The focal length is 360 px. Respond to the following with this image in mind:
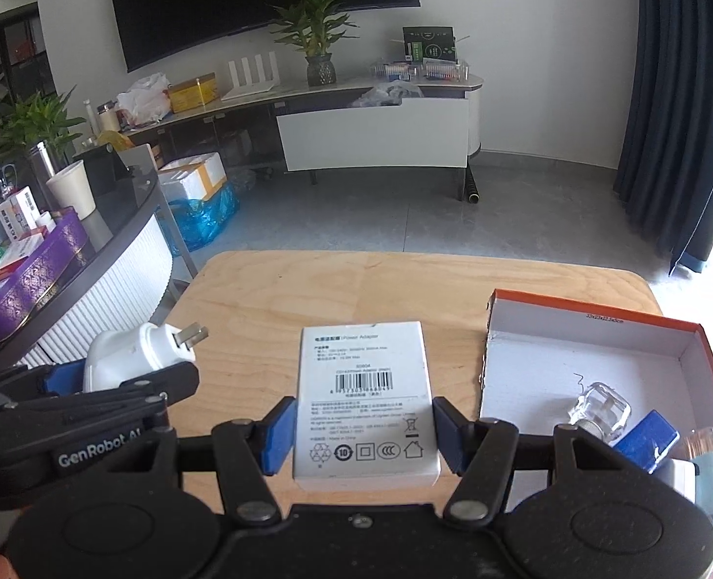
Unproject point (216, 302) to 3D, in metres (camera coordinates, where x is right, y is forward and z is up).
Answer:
(-0.167, 0.415, -0.013)

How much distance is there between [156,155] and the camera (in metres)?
1.322

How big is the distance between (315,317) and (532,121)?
1.494 m

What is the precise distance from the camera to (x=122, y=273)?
1.849ft

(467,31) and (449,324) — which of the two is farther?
(467,31)

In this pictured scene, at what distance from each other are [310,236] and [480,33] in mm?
1081

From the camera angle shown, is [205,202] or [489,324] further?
[205,202]

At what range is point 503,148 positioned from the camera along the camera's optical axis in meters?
1.490

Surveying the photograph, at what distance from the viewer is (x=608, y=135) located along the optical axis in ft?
4.130

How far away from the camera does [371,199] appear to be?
4.561 feet

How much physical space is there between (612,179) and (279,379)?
5.846 ft

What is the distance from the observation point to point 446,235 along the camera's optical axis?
3.805ft

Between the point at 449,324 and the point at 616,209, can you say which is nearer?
the point at 449,324

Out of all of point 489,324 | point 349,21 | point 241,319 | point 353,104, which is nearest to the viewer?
point 489,324

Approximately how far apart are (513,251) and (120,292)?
41.62 inches

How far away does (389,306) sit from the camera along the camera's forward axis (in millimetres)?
376

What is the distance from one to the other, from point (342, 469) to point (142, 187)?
0.734m

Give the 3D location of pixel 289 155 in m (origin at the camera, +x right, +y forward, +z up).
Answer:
(-0.231, 1.189, 0.467)

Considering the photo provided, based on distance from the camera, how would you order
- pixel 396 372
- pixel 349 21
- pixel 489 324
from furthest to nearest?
pixel 349 21 > pixel 489 324 > pixel 396 372

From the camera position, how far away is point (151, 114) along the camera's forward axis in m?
1.271

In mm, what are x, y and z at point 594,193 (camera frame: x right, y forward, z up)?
(1043, 1320, 445)

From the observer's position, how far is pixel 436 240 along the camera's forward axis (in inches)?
45.16

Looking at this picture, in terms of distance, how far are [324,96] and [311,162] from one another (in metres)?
0.244
